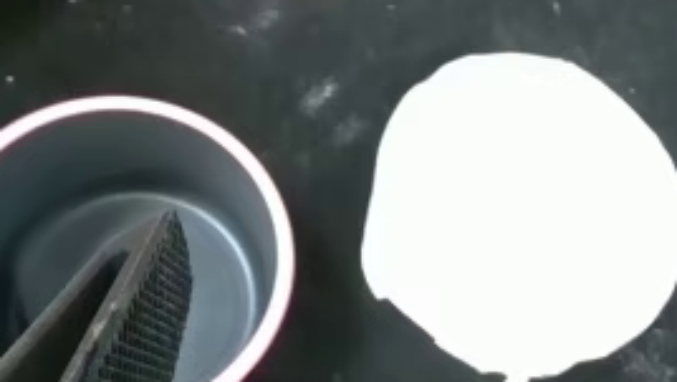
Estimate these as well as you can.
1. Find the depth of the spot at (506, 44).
31.3 centimeters
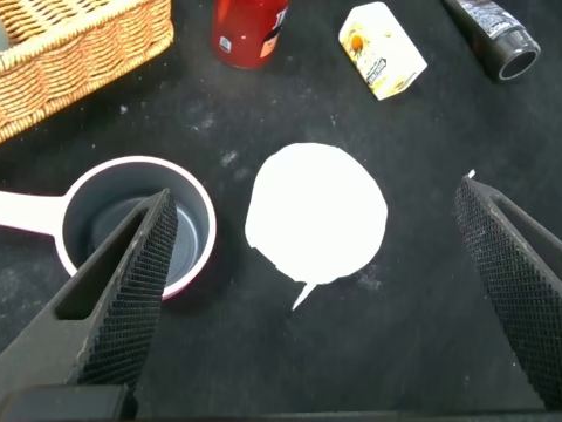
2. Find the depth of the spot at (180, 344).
25.0 centimeters
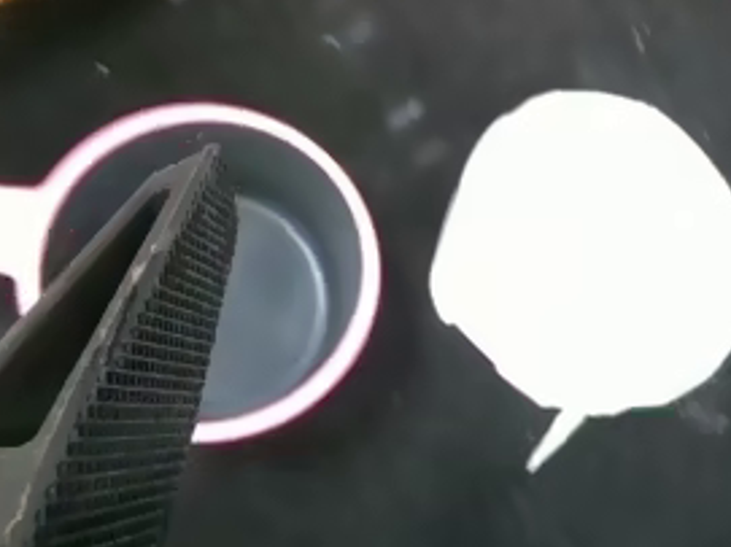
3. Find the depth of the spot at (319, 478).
27.2 centimeters
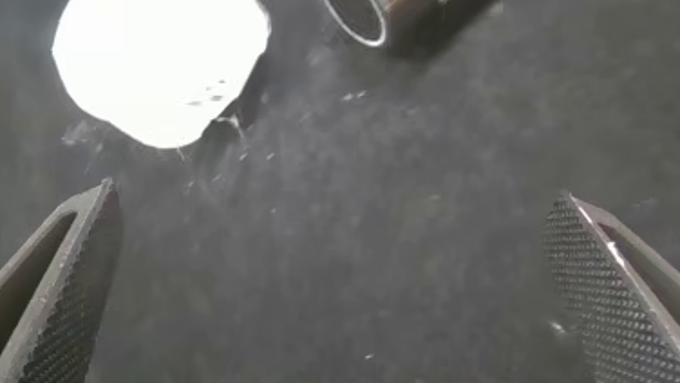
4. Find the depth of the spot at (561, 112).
24.4 centimeters
